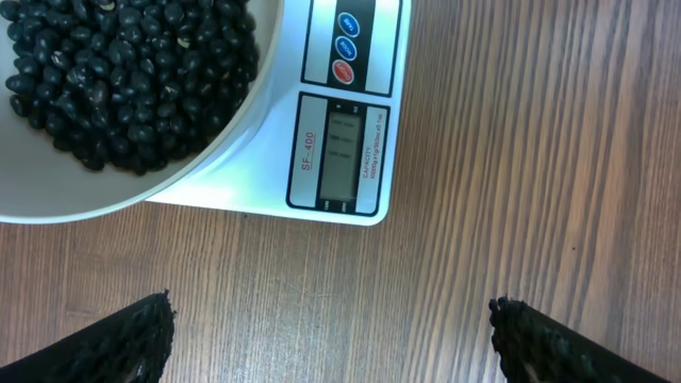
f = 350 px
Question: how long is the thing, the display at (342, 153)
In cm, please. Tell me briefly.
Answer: I'd guess 5.2 cm.

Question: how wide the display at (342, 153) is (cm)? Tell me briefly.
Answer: About 2.0 cm, judging by the image.

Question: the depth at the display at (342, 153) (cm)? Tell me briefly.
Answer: That's 20.5 cm.

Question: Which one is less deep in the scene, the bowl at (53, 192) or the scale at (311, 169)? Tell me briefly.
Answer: It looks like the bowl is nearer.

